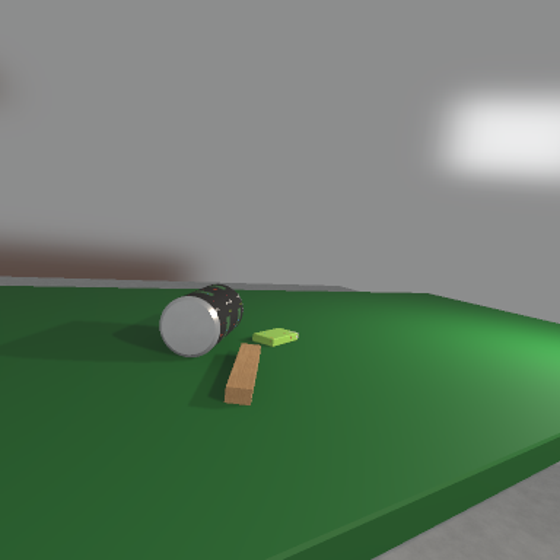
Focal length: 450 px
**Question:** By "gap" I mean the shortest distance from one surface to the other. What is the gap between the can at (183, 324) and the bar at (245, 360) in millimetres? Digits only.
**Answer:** 21

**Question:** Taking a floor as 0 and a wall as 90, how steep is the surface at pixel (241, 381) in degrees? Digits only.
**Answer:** 1

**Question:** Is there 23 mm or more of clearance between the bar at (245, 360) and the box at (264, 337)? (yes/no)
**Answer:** yes

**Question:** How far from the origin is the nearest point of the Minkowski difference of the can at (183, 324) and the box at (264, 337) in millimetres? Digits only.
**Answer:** 23

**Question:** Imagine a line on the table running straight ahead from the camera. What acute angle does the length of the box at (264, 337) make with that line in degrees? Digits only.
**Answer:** 33

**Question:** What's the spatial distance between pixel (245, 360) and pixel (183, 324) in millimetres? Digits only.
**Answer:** 80

